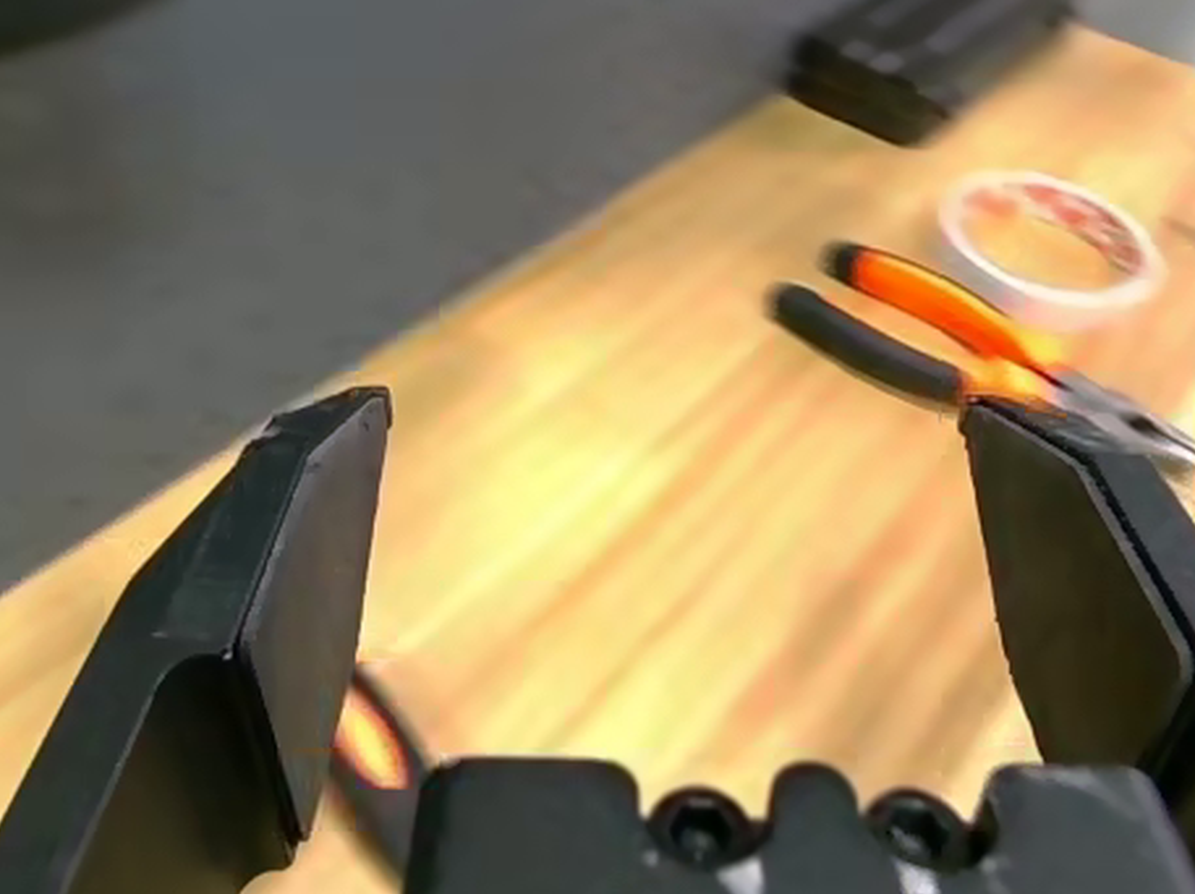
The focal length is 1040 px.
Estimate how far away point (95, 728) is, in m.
0.072
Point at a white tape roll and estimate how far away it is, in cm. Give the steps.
Location: (1034, 194)
Edges: (951, 193), (1137, 305)
Size in the image = √((1137 - 951)² + (305 - 193)²) = 217 px
Physical size ≈ 9.1 cm
Depth = focal length × physical size / size in the image = 1040 × 9.1 / 217 = 43.6 cm
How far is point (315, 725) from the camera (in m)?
0.097
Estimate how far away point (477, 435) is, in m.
0.349
